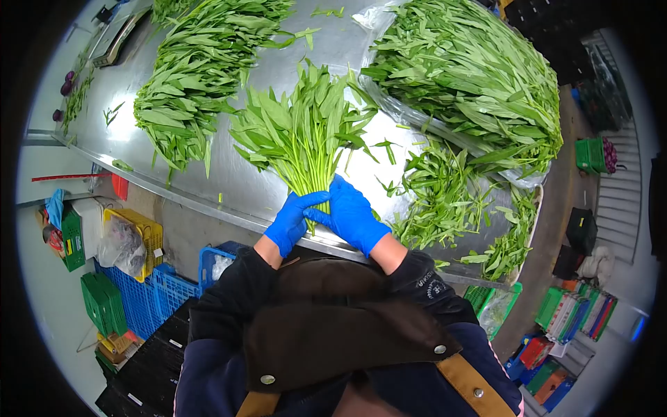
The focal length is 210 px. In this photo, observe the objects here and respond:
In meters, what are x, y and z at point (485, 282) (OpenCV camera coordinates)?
(0.451, 0.234, 0.525)

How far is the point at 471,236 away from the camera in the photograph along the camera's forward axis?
1.774 feet

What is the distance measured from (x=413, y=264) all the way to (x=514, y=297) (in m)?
1.722

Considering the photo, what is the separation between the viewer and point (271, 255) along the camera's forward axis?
354 mm

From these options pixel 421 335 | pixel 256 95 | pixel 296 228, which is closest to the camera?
pixel 421 335

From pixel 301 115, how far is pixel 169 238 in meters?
1.540

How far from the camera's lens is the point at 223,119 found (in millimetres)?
449

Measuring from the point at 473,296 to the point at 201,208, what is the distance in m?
1.778

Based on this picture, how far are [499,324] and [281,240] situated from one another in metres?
1.906

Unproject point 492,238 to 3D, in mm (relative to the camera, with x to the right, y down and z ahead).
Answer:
(484, 98, 553)

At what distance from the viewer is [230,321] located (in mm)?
248

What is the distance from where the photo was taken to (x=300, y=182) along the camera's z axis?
1.319 feet

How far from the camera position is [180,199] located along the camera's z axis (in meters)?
0.430

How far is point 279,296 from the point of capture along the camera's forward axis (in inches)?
13.86

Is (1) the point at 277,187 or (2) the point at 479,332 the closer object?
(2) the point at 479,332

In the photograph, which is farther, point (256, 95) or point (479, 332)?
point (256, 95)

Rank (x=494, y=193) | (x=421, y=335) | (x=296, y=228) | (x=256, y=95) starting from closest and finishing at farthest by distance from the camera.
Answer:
1. (x=421, y=335)
2. (x=296, y=228)
3. (x=256, y=95)
4. (x=494, y=193)

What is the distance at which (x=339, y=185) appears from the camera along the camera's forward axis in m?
0.407

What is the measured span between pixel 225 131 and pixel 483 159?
632 millimetres

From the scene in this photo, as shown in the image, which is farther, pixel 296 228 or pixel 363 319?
pixel 296 228

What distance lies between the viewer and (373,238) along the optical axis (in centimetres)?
33.6

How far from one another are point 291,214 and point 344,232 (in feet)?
0.316

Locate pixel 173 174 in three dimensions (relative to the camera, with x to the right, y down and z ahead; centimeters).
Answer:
(-48.4, -9.5, 47.0)
